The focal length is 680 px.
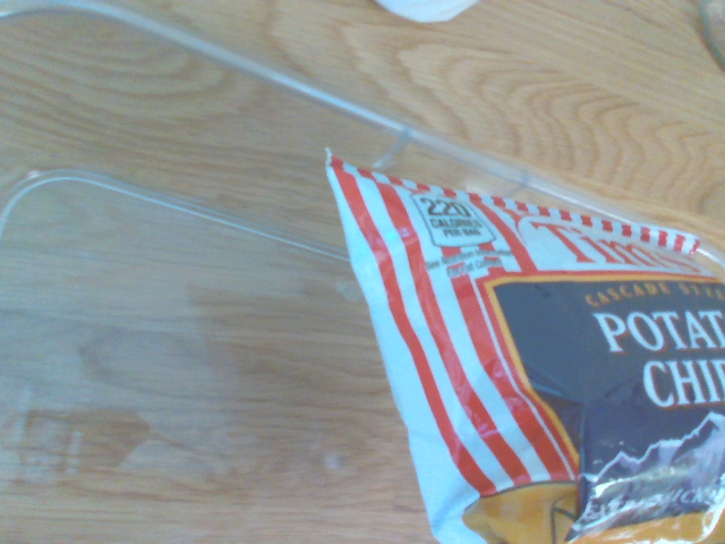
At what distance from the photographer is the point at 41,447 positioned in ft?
0.761

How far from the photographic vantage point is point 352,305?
28.6 cm

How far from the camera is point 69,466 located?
23.5 cm

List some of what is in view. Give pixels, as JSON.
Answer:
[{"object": "chip bag", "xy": [532, 364]}]

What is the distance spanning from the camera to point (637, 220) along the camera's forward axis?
13.59 inches

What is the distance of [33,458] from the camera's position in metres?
0.231

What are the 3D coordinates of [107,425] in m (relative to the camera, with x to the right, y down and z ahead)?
(-0.089, 0.056, 0.241)

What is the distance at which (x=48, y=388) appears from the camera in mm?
234

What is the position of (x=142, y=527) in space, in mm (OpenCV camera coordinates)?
(-78, 92, 244)

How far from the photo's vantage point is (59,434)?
235 millimetres

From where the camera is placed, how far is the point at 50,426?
9.20 inches
